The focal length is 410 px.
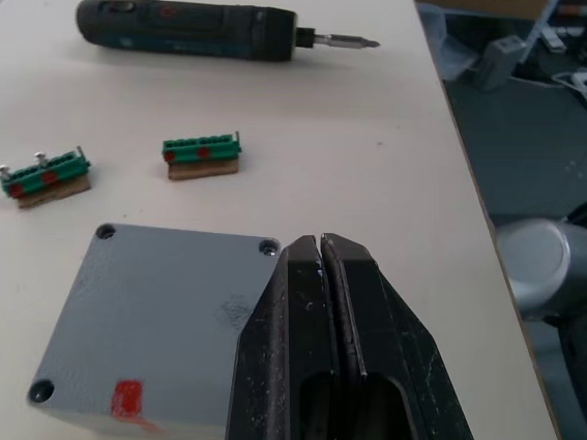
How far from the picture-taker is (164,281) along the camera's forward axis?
0.154m

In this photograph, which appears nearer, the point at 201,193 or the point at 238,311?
the point at 238,311

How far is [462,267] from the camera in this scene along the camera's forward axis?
231mm

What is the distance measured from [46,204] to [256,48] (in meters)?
0.183

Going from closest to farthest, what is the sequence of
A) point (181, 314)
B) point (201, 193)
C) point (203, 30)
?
point (181, 314)
point (201, 193)
point (203, 30)

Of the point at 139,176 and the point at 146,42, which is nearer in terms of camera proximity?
the point at 139,176

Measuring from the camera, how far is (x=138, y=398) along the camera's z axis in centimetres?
13.0

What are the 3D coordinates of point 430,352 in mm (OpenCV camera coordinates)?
(21, 20, 63)

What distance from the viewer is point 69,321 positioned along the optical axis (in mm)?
143

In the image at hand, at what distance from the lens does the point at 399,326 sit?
0.066 meters

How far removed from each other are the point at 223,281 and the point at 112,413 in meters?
0.057

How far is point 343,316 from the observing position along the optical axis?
68 mm

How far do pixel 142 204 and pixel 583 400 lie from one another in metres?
0.351

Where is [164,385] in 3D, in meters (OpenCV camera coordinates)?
(-0.043, 0.055, 0.133)

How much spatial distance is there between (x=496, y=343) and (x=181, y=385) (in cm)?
15.7

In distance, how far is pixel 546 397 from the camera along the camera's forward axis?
0.194 metres

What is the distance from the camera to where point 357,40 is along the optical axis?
1.075ft

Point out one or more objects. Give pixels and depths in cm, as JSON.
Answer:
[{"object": "grey lid", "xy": [171, 315], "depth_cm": 14.6}]
